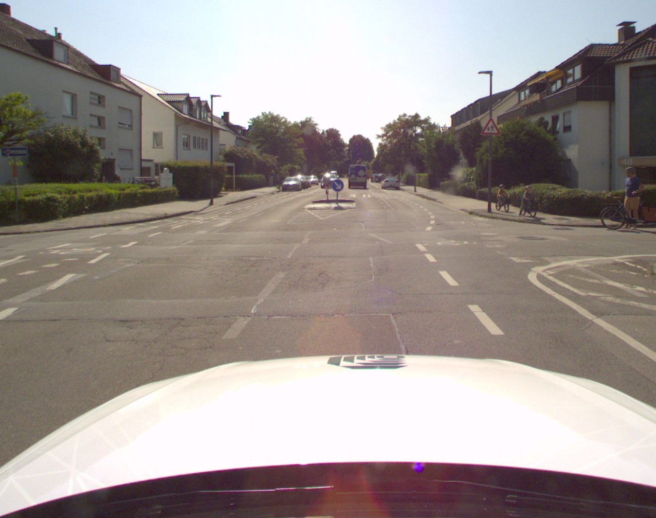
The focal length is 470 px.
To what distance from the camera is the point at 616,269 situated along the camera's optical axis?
24.8 ft

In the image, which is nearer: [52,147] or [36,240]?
[36,240]

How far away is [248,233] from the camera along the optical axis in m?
12.8

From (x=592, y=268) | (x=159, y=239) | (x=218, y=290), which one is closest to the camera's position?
(x=218, y=290)

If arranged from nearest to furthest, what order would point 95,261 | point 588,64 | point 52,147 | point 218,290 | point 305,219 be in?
point 218,290
point 95,261
point 305,219
point 52,147
point 588,64

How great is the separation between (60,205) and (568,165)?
25.9 m

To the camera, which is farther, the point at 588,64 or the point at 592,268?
the point at 588,64

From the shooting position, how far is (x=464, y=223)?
14595 mm

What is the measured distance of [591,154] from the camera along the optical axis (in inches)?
993

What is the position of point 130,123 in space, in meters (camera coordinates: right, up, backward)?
(-14.47, 9.87, -34.53)

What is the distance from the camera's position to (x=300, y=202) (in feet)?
87.6

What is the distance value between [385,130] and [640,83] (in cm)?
4579

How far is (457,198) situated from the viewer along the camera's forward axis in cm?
2731

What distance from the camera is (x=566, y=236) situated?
1151 cm

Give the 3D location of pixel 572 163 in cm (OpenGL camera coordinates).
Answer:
(1430, 546, -2611)

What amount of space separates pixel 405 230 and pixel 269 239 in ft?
12.1

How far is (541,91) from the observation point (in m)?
28.8

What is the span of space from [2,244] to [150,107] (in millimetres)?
34244

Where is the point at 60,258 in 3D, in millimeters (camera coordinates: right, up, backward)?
(-5048, 72, -9453)

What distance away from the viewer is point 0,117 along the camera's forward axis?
17975 millimetres

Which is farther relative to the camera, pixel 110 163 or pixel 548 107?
pixel 110 163

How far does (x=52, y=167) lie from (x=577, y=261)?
980 inches

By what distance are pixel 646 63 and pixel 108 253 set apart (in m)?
26.8
